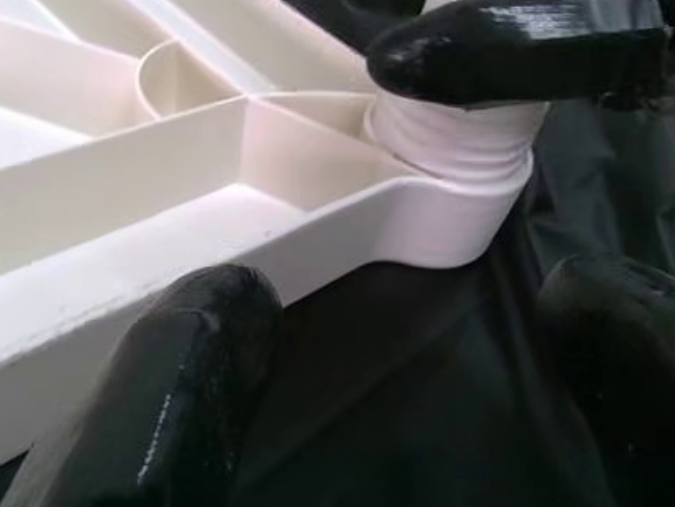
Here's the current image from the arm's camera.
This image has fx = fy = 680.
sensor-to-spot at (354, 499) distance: 15 cm
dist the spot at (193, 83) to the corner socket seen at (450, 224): 10 cm
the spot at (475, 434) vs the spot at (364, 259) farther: the spot at (364, 259)
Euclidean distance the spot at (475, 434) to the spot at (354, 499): 4 cm
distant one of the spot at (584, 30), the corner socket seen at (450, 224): the corner socket seen at (450, 224)
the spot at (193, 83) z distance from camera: 22 cm
